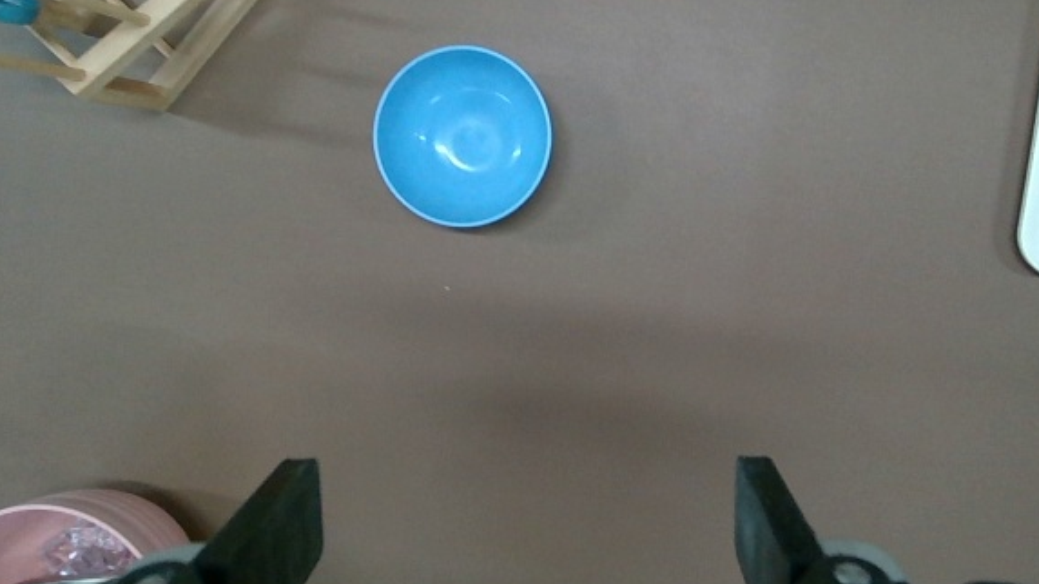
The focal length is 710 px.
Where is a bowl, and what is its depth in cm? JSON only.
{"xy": [463, 133], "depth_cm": 55.7}
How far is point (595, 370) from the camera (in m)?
0.571
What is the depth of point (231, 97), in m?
0.583
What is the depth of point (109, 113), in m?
0.592
